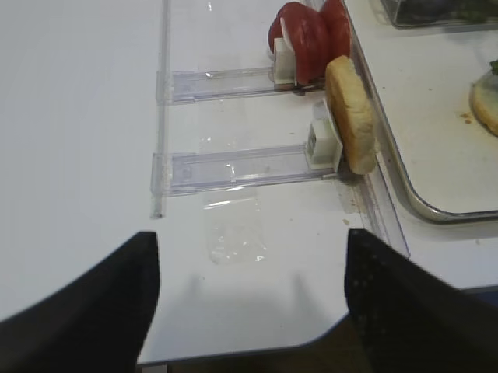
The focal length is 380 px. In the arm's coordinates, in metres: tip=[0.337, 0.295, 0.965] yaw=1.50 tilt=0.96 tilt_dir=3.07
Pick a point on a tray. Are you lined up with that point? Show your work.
Tray: pixel (424, 205)
Spot straight below the gripper: (251, 341)
Gap right in the picture ≈ 0.128 m
Gap up in the picture ≈ 0.087 m
Picture right, in the arm's axes = (cos(yaw), sin(yaw)) = (cos(1.50), sin(1.50)) = (0.071, 0.997)
Picture up, in the arm's axes = (-sin(yaw), cos(yaw)) = (-0.997, 0.071)
Move = gap right · picture right + gap up · picture up = 0.128 · (0.071, 0.997) + 0.087 · (-0.997, 0.071) = (-0.078, 0.134) m
Target = tip + move = (0.337, 0.295) + (-0.078, 0.134) = (0.259, 0.429) m
Length of the move = √((-0.078)² + 0.134²) = 0.155 m
Lined up (within 0.02 m)? 0.155 ≥ 0.02, so no
